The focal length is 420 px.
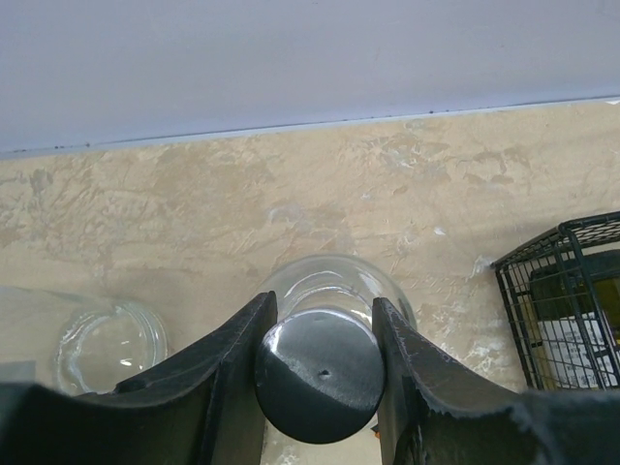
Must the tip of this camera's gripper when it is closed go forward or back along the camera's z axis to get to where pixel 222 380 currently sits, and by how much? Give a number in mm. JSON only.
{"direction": "back", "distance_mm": 70}

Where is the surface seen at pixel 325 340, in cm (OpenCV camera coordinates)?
(0.4, 2.7, 10.4)

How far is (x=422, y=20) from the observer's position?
10.95 inches

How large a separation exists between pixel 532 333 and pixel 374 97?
23.8cm

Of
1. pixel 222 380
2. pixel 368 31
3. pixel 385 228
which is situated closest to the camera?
pixel 222 380

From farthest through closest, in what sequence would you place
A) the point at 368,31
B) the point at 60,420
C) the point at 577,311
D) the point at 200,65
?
the point at 200,65, the point at 368,31, the point at 577,311, the point at 60,420

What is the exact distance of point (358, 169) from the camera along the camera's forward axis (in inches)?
14.82

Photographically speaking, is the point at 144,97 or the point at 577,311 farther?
the point at 144,97

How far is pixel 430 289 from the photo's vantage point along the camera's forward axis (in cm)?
34.3

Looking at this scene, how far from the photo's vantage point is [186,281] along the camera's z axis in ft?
1.24

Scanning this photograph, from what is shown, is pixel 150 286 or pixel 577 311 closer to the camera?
pixel 577 311

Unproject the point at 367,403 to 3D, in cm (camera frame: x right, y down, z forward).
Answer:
(1.4, 4.2, 10.2)

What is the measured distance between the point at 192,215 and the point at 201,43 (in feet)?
0.50

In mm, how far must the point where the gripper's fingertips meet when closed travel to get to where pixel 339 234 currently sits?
219

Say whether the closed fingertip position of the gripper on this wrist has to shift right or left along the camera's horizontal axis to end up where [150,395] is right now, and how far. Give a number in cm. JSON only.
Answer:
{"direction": "left", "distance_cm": 3.0}

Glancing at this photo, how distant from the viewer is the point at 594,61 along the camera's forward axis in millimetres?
326

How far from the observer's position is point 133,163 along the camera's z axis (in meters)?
0.41

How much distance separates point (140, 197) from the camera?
40.2 cm

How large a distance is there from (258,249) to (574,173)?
28.6cm

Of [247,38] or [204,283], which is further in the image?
[204,283]

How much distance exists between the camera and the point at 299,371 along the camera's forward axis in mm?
104

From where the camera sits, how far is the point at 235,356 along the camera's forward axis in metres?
0.09

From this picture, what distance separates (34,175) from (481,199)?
0.42 m

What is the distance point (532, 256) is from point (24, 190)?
449 mm

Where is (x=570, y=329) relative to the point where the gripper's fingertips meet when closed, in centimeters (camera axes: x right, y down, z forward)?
(16.4, 3.8, 10.8)

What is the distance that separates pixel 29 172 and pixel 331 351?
0.43m

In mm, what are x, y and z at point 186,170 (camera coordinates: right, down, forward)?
(-114, -58, 402)
